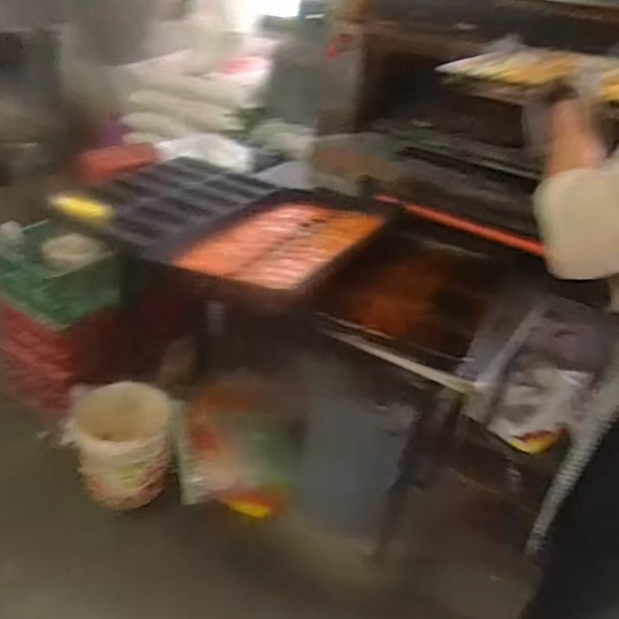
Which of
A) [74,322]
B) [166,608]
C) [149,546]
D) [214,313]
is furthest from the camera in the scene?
[214,313]

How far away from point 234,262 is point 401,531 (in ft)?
2.625

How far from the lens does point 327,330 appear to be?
1.291m

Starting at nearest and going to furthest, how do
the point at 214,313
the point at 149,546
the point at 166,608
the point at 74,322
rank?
the point at 166,608
the point at 149,546
the point at 74,322
the point at 214,313

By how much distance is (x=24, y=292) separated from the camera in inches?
73.25

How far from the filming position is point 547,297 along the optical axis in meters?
1.666

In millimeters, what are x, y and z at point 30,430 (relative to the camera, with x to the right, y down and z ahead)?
(-957, 414, 2067)

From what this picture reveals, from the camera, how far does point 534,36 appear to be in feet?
5.287

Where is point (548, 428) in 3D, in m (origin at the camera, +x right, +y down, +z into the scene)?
(0.743, 0.374, 2.019)

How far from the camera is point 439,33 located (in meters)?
1.782

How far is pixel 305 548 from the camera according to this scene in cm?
169.4

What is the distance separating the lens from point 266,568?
1690 mm

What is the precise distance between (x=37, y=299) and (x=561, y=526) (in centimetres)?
155.1

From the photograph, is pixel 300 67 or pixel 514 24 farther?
pixel 300 67

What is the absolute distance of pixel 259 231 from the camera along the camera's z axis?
1.638 m

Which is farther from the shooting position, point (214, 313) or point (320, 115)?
point (214, 313)

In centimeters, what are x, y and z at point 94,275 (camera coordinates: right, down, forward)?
(-69.2, -11.0, 196.6)

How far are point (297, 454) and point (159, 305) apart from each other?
2.318 ft

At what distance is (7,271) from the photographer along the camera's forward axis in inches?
72.34

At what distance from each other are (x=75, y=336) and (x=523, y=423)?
148.1 cm

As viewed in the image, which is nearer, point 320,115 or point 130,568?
point 130,568

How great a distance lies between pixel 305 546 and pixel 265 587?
154 mm

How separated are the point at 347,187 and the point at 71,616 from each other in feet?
4.483
